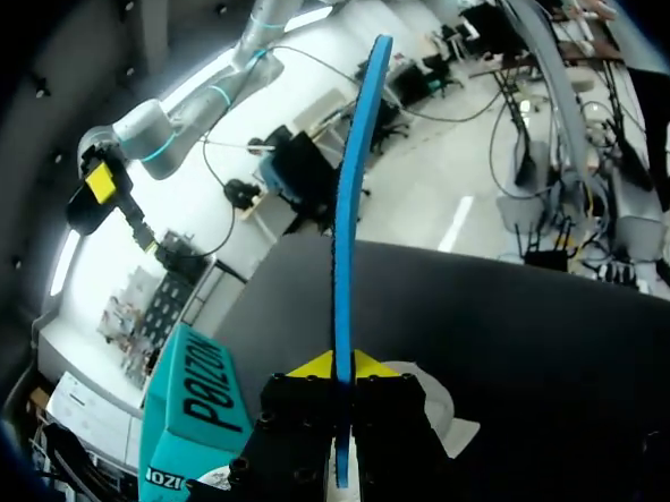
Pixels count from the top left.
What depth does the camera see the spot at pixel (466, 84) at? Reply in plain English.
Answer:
The distance from the camera to the spot at pixel (466, 84) is 105.2 inches.
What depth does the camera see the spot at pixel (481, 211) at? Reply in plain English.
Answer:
The distance from the camera to the spot at pixel (481, 211) is 48.3 inches.
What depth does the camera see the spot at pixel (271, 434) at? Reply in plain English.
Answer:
The distance from the camera to the spot at pixel (271, 434) is 2.4 inches.
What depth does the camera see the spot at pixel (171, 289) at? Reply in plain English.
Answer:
The distance from the camera to the spot at pixel (171, 289) is 85.0 inches.
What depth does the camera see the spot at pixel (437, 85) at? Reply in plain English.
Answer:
The distance from the camera to the spot at pixel (437, 85) is 120.0 inches.
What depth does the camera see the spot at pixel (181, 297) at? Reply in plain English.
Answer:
The distance from the camera to the spot at pixel (181, 297) is 87.2 inches.
